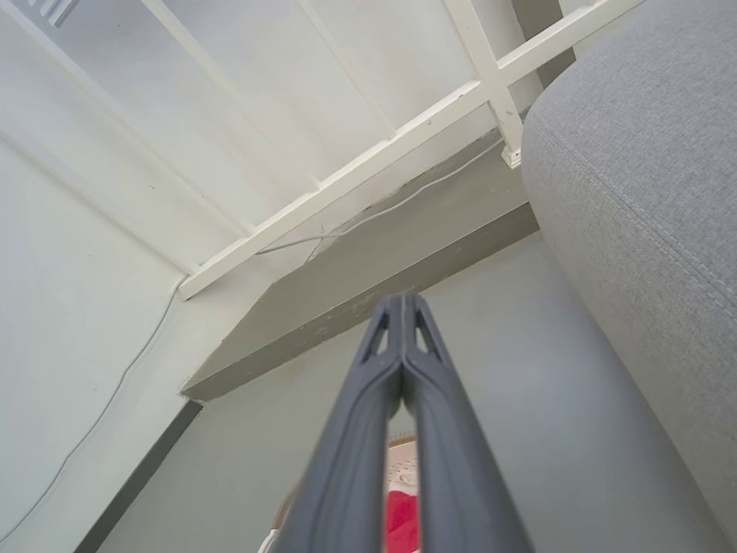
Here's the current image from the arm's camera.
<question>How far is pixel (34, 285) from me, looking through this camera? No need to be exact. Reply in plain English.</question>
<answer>78 cm.</answer>
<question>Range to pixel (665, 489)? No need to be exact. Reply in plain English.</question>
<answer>Looks like 36 cm.</answer>
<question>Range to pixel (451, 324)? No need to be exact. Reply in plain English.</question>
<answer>Looks like 68 cm.</answer>
